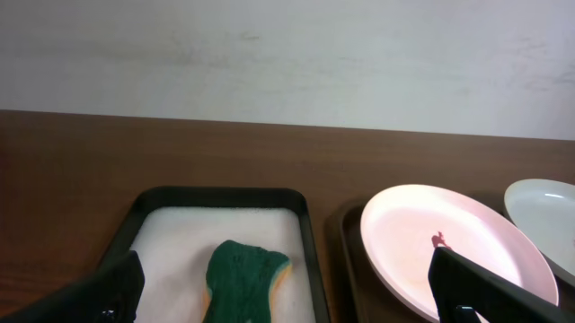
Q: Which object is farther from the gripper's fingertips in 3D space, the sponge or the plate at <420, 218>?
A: the plate
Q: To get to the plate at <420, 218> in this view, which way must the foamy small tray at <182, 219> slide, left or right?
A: right
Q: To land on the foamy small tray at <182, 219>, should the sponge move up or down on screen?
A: up
